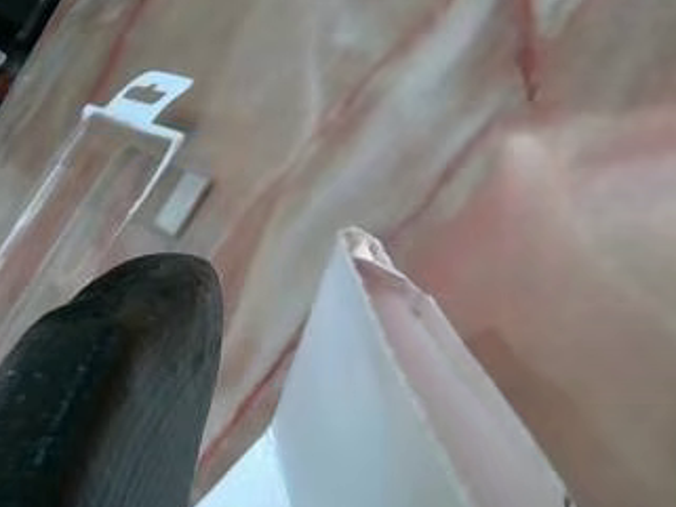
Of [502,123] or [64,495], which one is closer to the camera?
[64,495]

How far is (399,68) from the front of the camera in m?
0.213

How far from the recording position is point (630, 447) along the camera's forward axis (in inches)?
4.34

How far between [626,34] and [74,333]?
0.117 m

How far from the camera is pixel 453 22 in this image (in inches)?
7.99

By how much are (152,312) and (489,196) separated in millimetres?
93

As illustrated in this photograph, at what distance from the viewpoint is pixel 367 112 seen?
0.214 metres

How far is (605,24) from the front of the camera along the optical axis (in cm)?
15.9

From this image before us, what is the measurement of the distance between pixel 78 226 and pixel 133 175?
3.9 centimetres

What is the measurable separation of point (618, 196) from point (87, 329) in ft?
0.295

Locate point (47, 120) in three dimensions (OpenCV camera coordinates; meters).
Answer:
(-0.159, -0.073, 0.492)

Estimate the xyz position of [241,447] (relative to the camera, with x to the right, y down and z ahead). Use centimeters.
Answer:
(-2.0, 4.1, 18.5)

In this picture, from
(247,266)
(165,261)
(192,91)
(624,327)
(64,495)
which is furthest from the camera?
(192,91)

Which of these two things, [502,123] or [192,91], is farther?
[192,91]

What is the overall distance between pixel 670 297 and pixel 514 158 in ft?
0.169

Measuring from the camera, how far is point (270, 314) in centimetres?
20.3

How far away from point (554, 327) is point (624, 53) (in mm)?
55

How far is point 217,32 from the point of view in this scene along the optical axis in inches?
13.35

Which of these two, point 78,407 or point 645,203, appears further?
point 645,203

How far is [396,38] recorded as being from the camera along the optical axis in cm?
22.1

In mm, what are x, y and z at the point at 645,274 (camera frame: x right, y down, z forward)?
(46, 3, 123)

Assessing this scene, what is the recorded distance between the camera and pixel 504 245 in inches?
5.93

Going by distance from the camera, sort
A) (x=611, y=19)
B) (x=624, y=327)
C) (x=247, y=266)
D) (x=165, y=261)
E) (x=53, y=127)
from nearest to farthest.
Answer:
(x=165, y=261) → (x=624, y=327) → (x=611, y=19) → (x=247, y=266) → (x=53, y=127)
